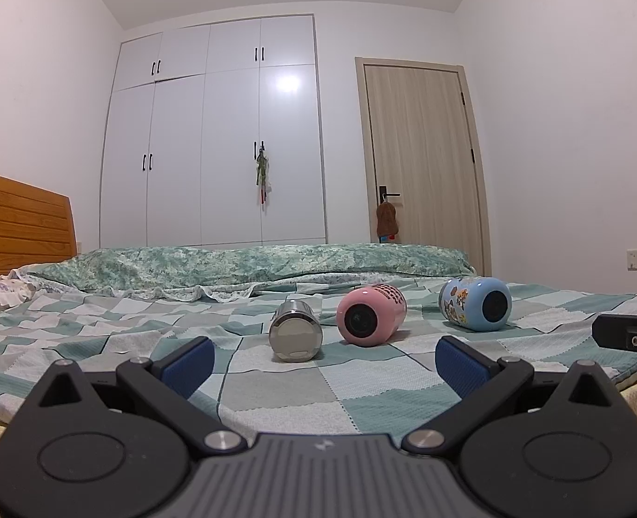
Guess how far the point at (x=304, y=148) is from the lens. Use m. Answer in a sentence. From the lens, the point at (x=304, y=148) is about 2.364 m away.
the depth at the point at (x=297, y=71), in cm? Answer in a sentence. In this image, the depth of the point at (x=297, y=71) is roughly 237.7 cm.
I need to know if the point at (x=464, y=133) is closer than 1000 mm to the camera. no
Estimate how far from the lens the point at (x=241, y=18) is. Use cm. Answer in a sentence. The distance between the lens and the point at (x=241, y=18) is 237.2 cm.
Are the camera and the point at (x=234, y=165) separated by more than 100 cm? yes
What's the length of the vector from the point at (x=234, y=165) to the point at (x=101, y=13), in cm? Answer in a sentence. The actual distance between the point at (x=234, y=165) and the point at (x=101, y=13) is close to 188.0 cm.
